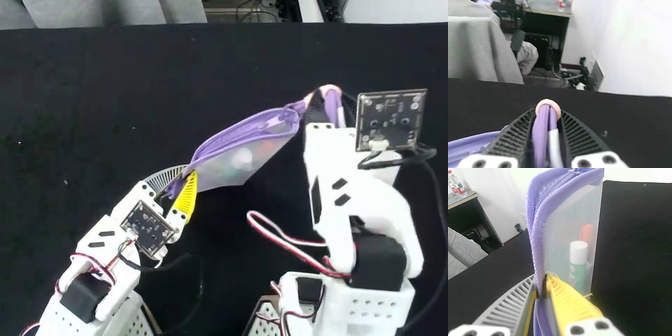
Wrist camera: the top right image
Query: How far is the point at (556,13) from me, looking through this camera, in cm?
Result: 139.0 centimeters from the camera.
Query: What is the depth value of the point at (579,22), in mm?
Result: That's 1503 millimeters.
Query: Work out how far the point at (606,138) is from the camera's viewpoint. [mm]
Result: The depth is 389 millimeters.
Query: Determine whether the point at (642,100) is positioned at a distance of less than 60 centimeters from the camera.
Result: yes
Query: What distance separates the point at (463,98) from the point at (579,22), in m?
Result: 1.313 meters
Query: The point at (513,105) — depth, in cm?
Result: Its depth is about 43.6 centimeters.
